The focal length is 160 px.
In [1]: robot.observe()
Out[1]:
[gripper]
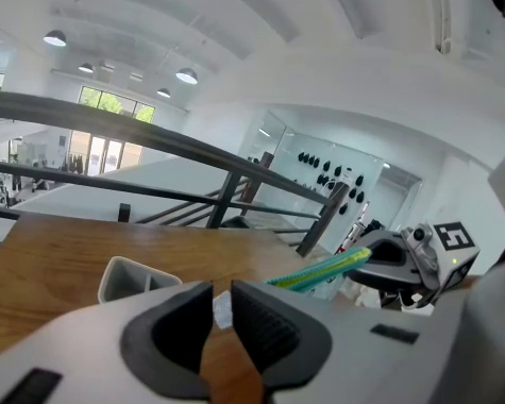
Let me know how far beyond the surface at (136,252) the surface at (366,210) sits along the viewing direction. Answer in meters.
4.64m.
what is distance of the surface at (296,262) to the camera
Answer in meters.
0.66m.
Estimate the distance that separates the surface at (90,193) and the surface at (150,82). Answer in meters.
5.23m.
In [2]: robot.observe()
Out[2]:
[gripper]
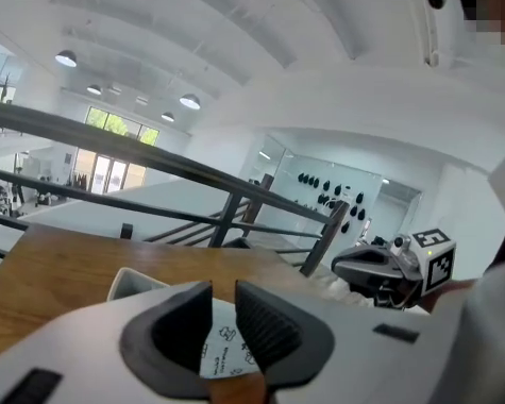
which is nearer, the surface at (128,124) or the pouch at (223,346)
The pouch at (223,346).
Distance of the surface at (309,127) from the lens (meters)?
2.41m.
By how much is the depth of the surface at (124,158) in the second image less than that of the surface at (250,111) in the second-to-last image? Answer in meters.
3.02m.
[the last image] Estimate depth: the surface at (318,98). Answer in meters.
2.35m.
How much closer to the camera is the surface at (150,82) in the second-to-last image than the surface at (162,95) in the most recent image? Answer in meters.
0.65m.
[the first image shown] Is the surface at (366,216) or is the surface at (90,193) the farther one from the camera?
The surface at (366,216).
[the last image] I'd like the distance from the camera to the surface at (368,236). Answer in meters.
4.91m.
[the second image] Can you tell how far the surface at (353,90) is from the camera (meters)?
1.94m.
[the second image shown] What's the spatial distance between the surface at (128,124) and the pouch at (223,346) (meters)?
7.36m.
